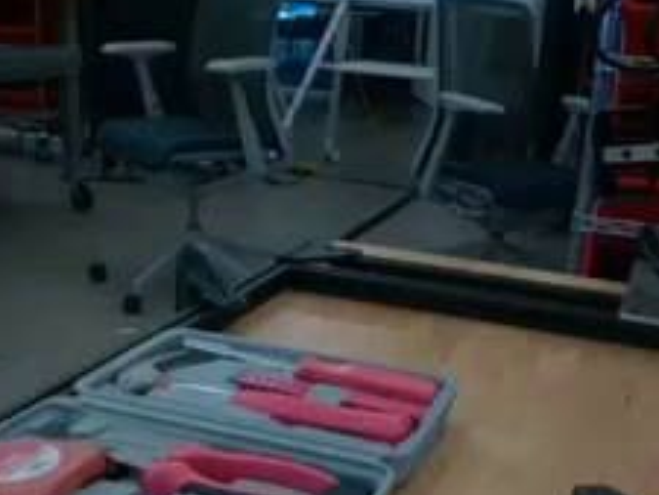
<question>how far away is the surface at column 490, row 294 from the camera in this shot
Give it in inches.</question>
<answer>31.2 inches</answer>
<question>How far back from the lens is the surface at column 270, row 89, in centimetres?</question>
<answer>320.6 centimetres</answer>
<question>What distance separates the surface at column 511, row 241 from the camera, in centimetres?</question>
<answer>326.0 centimetres</answer>
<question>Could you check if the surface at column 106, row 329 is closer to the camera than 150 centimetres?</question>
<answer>No</answer>
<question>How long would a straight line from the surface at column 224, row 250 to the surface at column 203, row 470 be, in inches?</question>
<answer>108.0 inches</answer>
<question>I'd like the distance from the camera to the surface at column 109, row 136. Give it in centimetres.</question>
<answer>319.1 centimetres</answer>
